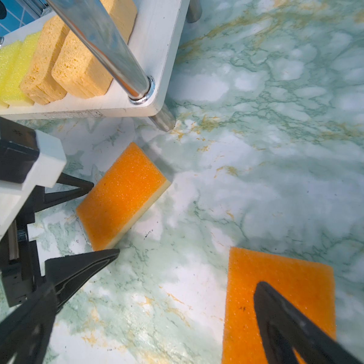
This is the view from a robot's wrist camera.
Quick sanity check: is the sponge seen at (288, 277) closer than 0.2 meters to the end effector tips? yes
